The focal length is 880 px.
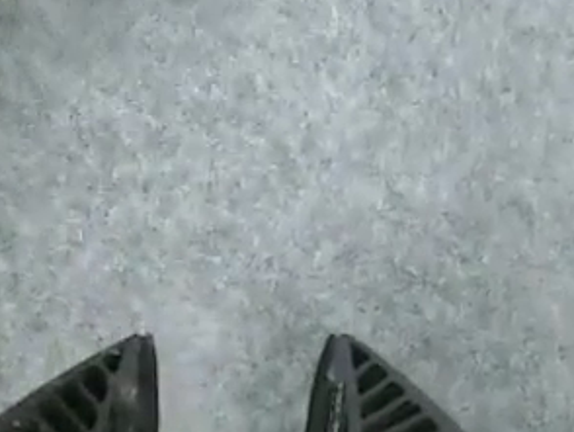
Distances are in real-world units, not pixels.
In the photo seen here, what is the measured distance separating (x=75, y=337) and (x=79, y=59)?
3.43 inches

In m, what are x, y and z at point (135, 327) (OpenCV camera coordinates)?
(-0.044, 0.032, 0.254)

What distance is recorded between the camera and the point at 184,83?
0.282 meters

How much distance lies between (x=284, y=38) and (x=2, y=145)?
0.334 feet

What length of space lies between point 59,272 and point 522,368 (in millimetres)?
151

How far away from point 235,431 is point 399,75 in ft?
0.445

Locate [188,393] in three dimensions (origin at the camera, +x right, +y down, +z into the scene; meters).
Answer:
(-0.028, 0.051, 0.254)

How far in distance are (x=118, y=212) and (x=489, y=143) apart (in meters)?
0.134

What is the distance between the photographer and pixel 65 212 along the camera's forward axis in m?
0.257

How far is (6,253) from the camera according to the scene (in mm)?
247

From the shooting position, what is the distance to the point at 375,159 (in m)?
0.299

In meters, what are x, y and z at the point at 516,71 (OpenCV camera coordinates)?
(0.082, -0.052, 0.329)

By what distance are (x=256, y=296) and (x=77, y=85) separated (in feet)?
0.281

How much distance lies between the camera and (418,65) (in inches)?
12.45

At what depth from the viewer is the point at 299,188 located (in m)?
0.286

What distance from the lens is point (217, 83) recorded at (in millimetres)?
286

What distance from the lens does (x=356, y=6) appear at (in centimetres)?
31.4

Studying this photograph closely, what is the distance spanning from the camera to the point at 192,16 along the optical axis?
0.290 m
